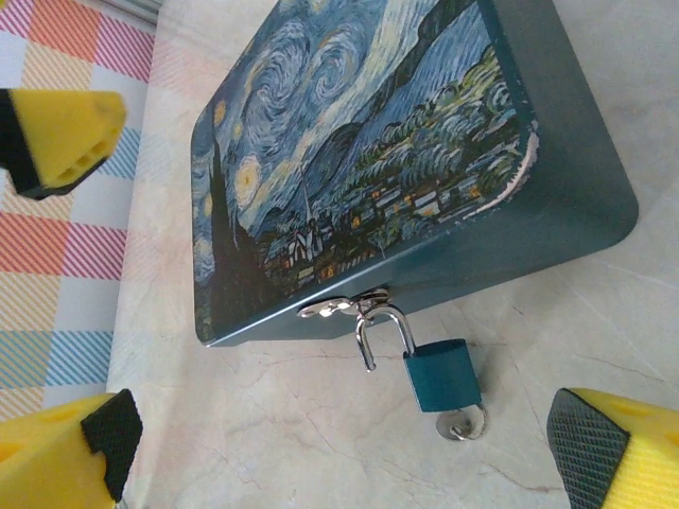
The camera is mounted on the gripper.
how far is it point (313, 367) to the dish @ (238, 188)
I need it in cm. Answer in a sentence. I can't tell, because I don't see any dish.
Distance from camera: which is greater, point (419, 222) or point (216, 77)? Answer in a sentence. Point (216, 77) is more distant.
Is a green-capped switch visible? no
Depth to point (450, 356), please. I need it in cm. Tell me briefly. Roughly 15.4 centimeters from the viewpoint.
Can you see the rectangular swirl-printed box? yes
